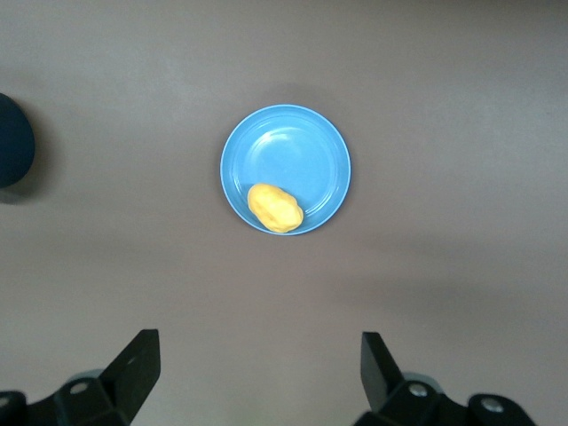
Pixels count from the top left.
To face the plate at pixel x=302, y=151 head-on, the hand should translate 3.9 cm to the right and 11.4 cm up.
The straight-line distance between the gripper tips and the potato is 34.8 cm.
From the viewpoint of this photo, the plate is 53.3 cm away.
